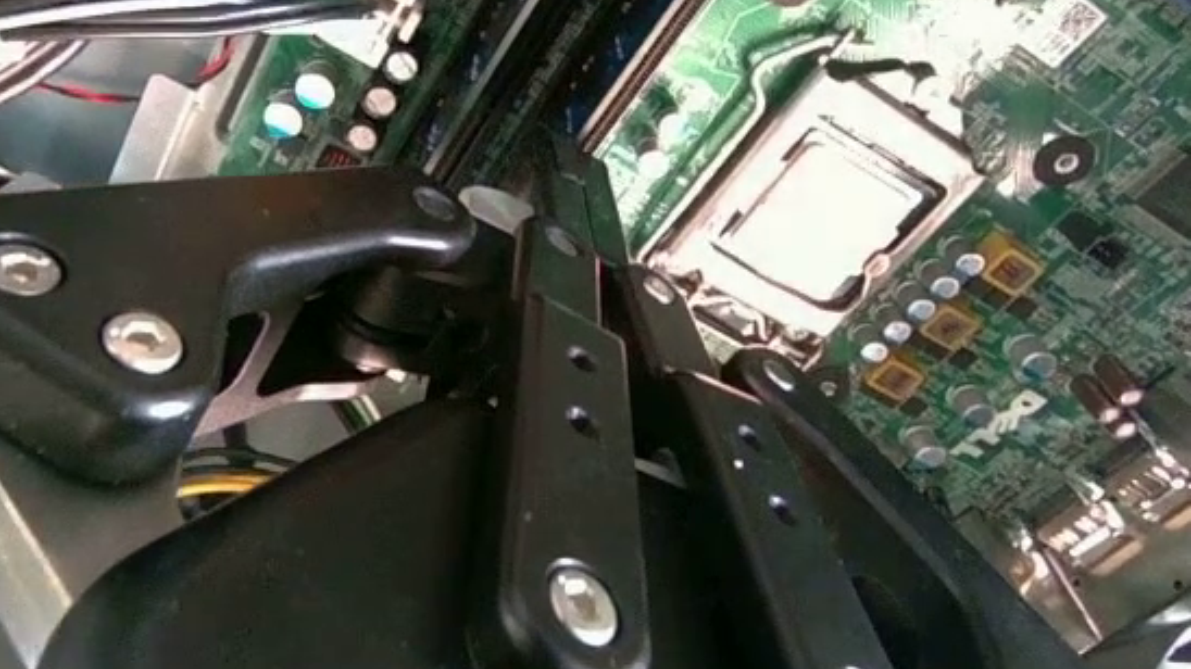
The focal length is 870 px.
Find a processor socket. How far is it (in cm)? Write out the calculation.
Position in the image: (787, 235)
Edges: (717, 307), (914, 111)
Apparent span = √((914 − 717)² + (307 − 111)²) = 278 px
Real span ≈ 6.0 cm
Distance = focal length × real span / apparent span = 870 × 6.0 / 278 = 18.8 cm
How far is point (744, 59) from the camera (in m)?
0.17
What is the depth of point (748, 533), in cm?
8.0
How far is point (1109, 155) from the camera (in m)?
0.18
